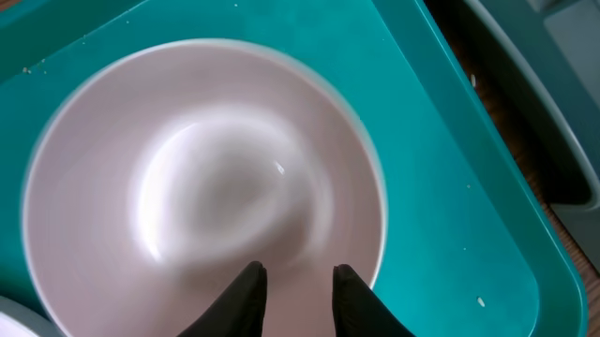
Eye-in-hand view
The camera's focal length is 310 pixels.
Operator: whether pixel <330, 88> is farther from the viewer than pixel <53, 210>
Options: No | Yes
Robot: Yes
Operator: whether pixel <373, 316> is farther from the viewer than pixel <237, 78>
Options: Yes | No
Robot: No
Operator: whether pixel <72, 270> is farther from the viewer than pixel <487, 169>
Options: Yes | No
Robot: No
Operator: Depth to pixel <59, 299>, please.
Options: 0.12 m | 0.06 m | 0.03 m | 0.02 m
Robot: 0.12 m
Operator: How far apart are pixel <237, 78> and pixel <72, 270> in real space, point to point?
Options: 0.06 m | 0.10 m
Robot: 0.10 m
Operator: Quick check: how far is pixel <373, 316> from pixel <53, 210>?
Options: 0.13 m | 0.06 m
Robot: 0.13 m
